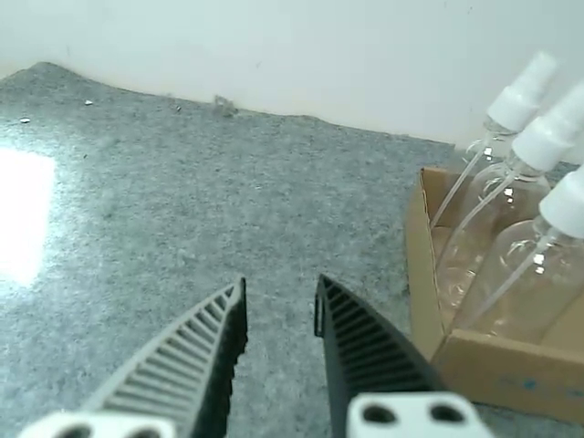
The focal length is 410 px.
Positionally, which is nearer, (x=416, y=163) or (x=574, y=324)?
(x=574, y=324)

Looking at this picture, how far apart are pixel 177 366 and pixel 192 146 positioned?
38.0 centimetres

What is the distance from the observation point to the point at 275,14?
0.45 metres

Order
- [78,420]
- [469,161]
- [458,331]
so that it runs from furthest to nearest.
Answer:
[469,161], [458,331], [78,420]

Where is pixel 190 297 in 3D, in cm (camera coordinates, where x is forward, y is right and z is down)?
(27.9, -6.8, 5.2)

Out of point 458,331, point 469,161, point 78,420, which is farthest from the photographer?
point 469,161

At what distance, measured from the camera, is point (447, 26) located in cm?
41.5

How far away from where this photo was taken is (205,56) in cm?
50.0

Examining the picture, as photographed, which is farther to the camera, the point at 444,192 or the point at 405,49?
the point at 405,49

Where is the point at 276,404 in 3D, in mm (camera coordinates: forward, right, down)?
(224, -7, 100)

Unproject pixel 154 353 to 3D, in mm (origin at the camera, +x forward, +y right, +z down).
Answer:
(93, -31, 30)

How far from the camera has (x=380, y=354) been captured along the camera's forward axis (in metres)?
0.10

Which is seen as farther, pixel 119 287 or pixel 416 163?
pixel 416 163

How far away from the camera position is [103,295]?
0.28 metres

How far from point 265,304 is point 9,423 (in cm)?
15.3

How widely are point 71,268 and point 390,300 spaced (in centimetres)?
22.7

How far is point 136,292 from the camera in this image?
0.921ft

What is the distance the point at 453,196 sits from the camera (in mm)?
291

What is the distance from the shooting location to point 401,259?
1.051ft

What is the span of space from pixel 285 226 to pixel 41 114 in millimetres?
347

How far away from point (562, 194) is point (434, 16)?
0.32 m

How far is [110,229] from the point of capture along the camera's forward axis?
13.03 inches

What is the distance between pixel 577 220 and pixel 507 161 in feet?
0.22
